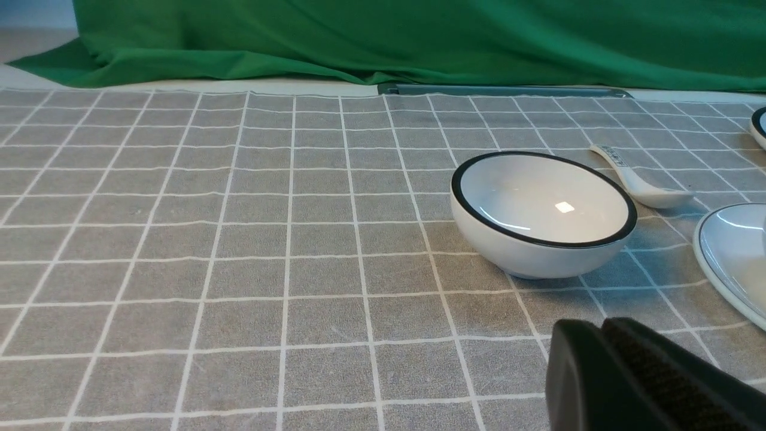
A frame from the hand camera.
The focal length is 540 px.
If this image were displayed mirrored, would the bowl near (546, 216) show up on the right or left half? left
Pulling the bowl near (546, 216) to centre it in the picture: is the leading edge its left or right side? left
